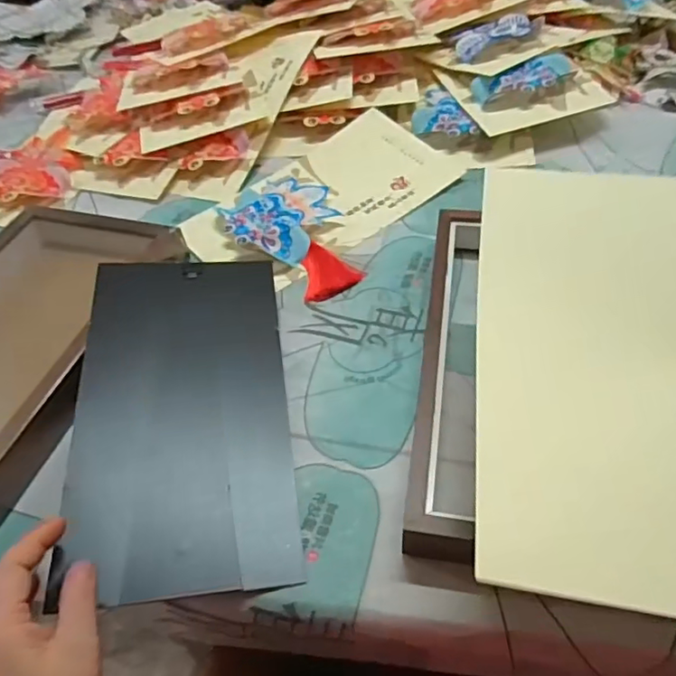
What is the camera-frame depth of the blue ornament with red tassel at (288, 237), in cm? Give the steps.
Edge pixels: (269, 184), (327, 299)
Actual size across the line of sight ≈ 14.4 cm
Size in the image = sqrt((327 - 269)^2 + (299 - 184)^2) = 129 px
Focal length ≈ 560 px
Distance from the camera = focal length * actual size / size in the image = 560 * 14.4 / 129 = 62.5 cm
